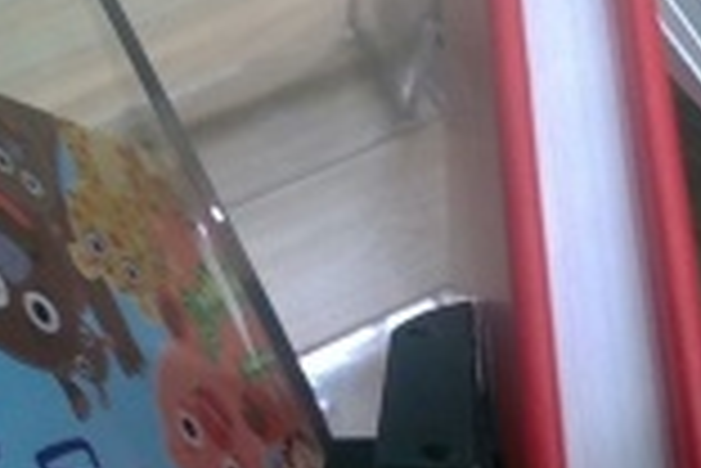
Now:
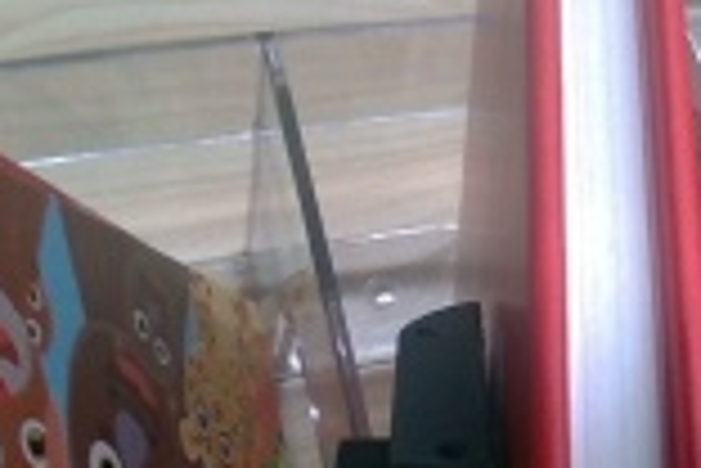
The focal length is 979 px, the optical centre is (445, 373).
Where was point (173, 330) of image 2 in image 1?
[43, 167]
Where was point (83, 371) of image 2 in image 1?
out of view
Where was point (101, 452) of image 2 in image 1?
out of view
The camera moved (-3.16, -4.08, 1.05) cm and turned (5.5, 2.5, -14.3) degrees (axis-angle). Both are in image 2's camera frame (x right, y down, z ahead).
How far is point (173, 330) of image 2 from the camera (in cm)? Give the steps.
In image 1: (43, 167)
Lens distortion: small
Corrected for the turn = (43, 167) rotated by (-5.5, -2.5, 14.3) degrees = (53, 162)
Disparity in y = 162 − 330 = -168 px
Pixels from centre = 162 − 373 = -211 px
Depth = (focal length × move down − pixels from centre × move ahead) / disparity = (979 × (-4.08) − (-211) × 1.05) / (-168) = (-3994.32 − (-221.55)) / (-168) = -3772.77 / (-168) = 22.5 cm
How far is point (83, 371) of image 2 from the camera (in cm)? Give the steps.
In image 1: out of view, so can't triangulate
Depth ≈ 17.6 cm
